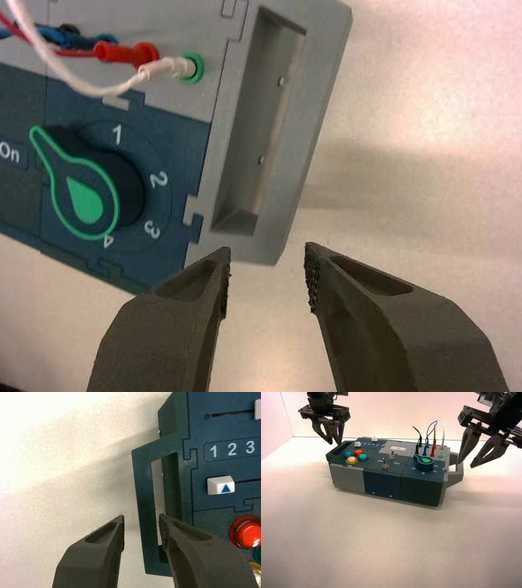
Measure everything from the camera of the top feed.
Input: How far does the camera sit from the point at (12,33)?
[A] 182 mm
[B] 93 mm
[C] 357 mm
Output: [A] 182 mm
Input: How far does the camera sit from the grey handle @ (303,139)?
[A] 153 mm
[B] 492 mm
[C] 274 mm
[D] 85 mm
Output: [A] 153 mm
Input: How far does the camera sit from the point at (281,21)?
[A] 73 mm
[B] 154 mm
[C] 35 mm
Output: [B] 154 mm
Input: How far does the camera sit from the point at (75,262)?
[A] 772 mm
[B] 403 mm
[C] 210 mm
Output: [C] 210 mm
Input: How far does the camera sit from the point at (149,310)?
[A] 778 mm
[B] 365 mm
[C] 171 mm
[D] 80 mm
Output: [D] 80 mm
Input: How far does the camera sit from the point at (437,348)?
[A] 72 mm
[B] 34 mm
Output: [A] 72 mm
